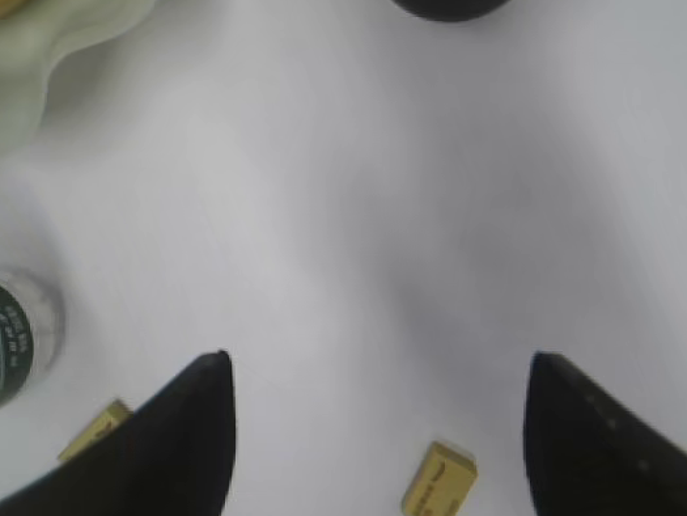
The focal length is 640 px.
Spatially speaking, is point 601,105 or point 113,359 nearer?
point 601,105

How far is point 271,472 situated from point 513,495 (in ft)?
0.361

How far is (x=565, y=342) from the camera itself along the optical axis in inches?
11.27

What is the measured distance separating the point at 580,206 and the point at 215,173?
16.0cm

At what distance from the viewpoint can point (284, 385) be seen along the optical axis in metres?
0.292

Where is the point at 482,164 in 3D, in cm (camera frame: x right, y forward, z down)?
(6.0, 27.6, -4.1)

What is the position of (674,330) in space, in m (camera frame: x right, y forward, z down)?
(0.147, 0.284, 0.032)

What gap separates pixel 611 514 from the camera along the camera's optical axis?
0.083 m

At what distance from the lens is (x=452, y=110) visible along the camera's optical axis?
0.897 ft

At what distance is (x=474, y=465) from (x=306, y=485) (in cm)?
7.6

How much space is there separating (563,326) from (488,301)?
0.115ft

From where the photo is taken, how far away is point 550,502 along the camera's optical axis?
0.106 metres

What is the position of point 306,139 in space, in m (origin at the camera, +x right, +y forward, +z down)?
(-0.016, 0.277, -0.051)

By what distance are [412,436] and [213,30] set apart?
7.79 inches

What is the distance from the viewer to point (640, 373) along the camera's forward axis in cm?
28.7

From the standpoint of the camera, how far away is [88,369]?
29.3 cm

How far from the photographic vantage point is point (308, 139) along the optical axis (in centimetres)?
27.7

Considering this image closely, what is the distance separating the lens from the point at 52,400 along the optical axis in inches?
11.63

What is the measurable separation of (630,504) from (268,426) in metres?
0.233
